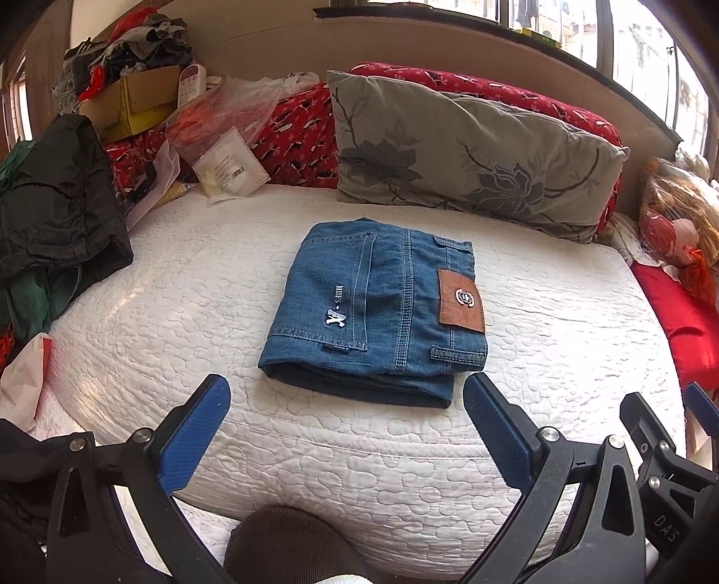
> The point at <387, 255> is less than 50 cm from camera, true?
yes
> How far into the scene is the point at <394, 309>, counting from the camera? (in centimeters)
27.3 cm.
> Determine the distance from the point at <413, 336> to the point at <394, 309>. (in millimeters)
About 34 mm apart.
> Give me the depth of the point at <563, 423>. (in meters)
Approximately 0.222 m.
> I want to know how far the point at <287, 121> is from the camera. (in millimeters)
Looks like 548 mm.
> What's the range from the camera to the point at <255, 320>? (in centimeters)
Roughly 31.8 cm from the viewpoint.
